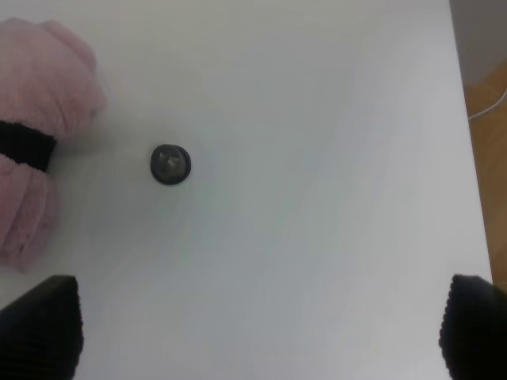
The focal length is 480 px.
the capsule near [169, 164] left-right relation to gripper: left
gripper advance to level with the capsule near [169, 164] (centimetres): 27.6
